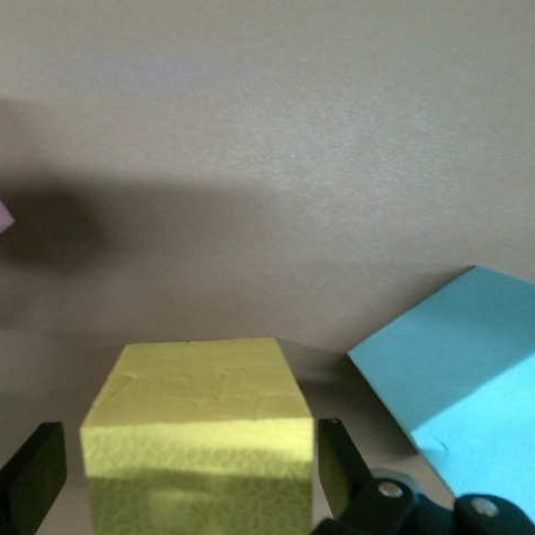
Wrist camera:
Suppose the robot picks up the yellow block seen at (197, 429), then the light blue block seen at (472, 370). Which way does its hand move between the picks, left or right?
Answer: right
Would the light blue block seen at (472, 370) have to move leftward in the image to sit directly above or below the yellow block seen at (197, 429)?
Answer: yes
